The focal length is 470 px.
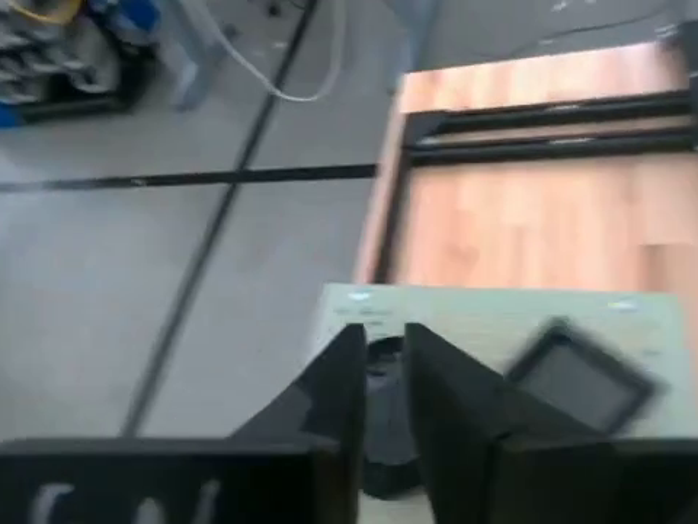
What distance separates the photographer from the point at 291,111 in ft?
7.30

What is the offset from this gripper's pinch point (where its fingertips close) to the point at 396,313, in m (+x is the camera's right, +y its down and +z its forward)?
(0.024, 0.016, 0.223)

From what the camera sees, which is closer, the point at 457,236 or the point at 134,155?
the point at 457,236

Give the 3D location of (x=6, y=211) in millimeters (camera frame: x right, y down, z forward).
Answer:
(-1870, -273, 2529)

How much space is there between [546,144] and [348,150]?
1480 mm

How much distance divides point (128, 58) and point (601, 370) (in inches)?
121.55

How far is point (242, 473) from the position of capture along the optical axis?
0.03 metres

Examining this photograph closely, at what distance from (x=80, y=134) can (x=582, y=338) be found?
3.09 meters

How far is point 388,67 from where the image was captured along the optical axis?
2180 millimetres

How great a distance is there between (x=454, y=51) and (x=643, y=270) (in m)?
1.86

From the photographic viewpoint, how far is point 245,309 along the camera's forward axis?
1687 mm

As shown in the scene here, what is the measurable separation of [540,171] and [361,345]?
516mm

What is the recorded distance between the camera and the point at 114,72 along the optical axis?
259.8 centimetres

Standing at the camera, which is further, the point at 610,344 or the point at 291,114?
the point at 291,114

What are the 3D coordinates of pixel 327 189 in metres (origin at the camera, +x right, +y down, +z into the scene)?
(-0.085, -0.286, 1.883)

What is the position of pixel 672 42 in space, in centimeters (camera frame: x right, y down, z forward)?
(38.6, -26.1, 56.3)

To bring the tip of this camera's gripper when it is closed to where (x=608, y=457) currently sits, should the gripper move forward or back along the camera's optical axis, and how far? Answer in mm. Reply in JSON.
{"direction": "back", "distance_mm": 71}

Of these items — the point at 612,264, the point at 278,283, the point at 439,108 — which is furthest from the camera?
the point at 278,283

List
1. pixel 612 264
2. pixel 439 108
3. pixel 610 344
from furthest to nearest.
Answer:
pixel 439 108 → pixel 612 264 → pixel 610 344

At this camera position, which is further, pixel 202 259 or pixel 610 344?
pixel 202 259

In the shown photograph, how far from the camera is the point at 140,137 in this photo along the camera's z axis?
2.51m

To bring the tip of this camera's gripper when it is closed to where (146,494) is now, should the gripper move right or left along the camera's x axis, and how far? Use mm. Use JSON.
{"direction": "left", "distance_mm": 24}

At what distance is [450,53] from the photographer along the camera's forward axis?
6.761 feet

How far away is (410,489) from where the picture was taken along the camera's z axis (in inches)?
10.31

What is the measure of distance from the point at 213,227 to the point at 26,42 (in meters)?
1.52

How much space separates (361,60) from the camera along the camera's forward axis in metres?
2.27

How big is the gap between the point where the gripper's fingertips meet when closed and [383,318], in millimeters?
225
